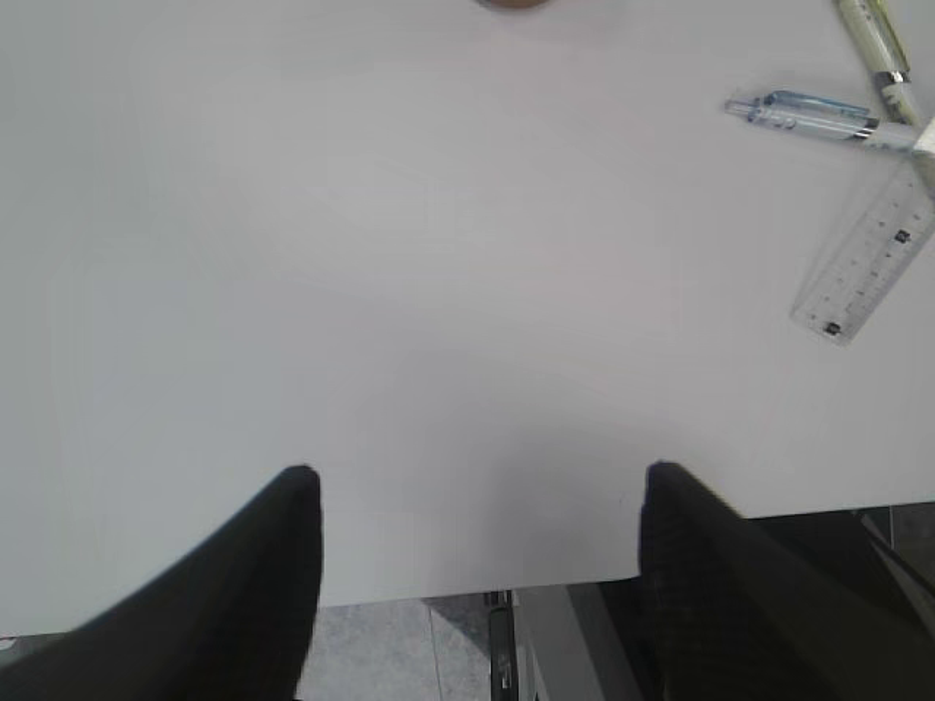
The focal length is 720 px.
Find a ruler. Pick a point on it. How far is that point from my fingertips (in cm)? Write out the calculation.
Where the fingertips would meet: at (482, 515), depth ≈ 12.0 cm
Ruler: at (894, 230), depth ≈ 32.9 cm
Forward = object depth - fingertip depth = 32.9 - 12.0 = 20.9 cm
Right of the fingertips ≈ 19.1 cm
Down from the fingertips ≈ -7.5 cm
Total distance = sqrt(forward^2 + right^2 + down^2) = sqrt(20.9^2 + 19.1^2 + (-7.5)^2) = 29.3 cm
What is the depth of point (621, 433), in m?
0.348
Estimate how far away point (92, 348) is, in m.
0.346
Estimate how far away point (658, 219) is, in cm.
33.9
